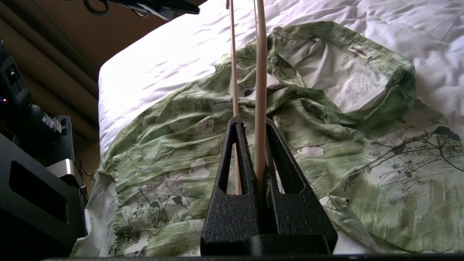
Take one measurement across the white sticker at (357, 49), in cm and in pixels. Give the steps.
Actual span ≈ 4.7 cm
Edges: (350, 46), (371, 56)
Span in pixels = √((371 - 350)² + (56 - 46)²) = 23 px
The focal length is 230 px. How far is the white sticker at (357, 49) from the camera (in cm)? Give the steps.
Distance = focal length · actual span / span in pixels = 230 · 4.7 / 23 = 47.0 cm
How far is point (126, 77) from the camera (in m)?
0.71
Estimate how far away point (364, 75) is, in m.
0.43
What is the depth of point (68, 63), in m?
1.34
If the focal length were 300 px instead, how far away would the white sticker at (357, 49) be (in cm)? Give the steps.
Distance = focal length · actual span / span in pixels = 300 · 4.7 / 23 = 61.3 cm
